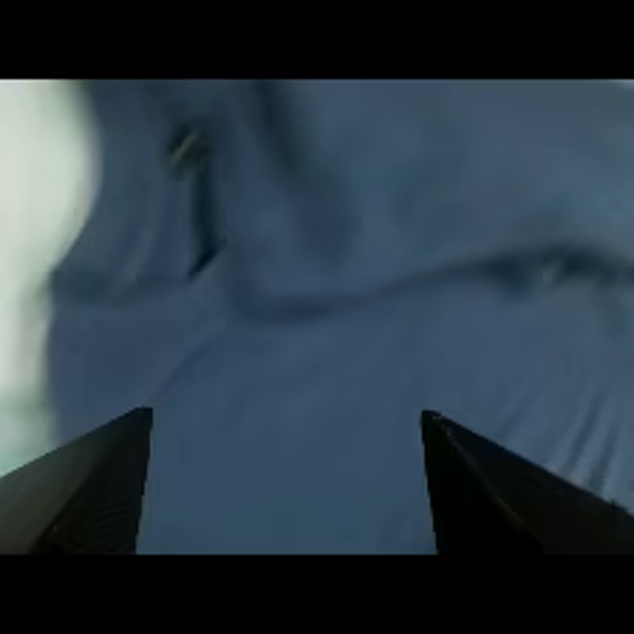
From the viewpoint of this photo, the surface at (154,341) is thirty centimetres away.
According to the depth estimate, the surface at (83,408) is twenty-nine centimetres from the camera.
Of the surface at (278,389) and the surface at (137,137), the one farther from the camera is the surface at (278,389).
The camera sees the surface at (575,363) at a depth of forty-two centimetres.
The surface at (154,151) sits twenty-nine centimetres from the camera.
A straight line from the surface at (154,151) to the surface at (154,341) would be eight centimetres long.
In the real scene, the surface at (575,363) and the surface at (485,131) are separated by sixteen centimetres, point to point.
